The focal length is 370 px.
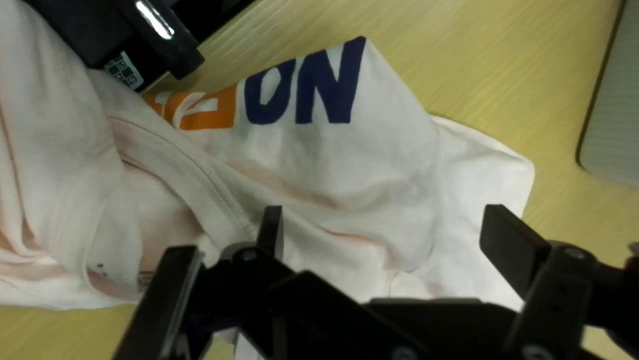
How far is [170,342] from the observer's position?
3.16 inches

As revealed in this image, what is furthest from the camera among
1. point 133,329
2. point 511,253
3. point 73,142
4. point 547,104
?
point 547,104

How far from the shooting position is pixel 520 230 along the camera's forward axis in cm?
13.3

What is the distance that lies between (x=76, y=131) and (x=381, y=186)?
0.15 m

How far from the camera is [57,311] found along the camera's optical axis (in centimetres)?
20.4

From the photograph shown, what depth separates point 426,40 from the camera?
0.797 feet

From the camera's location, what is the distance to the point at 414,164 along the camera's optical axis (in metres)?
0.21

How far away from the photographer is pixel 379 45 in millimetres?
233

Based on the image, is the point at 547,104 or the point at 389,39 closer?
the point at 389,39

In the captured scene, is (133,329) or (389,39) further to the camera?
(389,39)

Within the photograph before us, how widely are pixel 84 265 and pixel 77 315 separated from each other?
0.200ft

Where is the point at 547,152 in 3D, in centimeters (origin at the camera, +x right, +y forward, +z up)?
(17.9, 29.0, 2.3)

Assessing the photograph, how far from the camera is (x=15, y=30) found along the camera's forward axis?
6.02 inches

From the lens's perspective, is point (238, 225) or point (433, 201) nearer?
point (238, 225)

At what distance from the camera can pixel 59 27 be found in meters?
0.18

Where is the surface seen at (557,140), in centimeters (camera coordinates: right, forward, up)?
(18.8, 29.1, 3.3)

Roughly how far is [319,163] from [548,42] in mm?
209

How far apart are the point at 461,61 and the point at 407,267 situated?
145 mm

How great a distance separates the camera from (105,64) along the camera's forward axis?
0.19 m

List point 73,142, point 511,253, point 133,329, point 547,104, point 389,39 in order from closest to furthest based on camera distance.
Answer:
1. point 133,329
2. point 511,253
3. point 73,142
4. point 389,39
5. point 547,104

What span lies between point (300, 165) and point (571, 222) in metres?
0.26

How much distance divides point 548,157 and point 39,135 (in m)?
0.33

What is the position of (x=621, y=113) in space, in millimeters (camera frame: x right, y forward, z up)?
(216, 263, 49)
